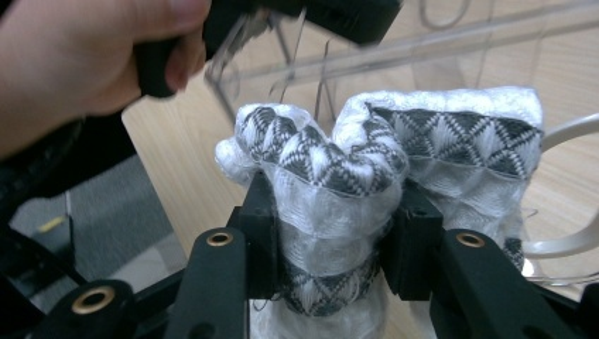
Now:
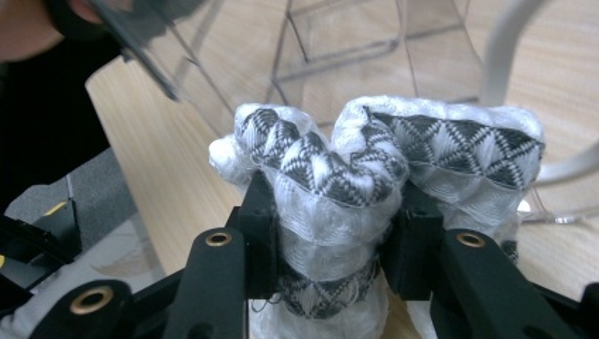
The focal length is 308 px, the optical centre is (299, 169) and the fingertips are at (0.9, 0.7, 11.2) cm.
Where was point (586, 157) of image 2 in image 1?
[582, 235]
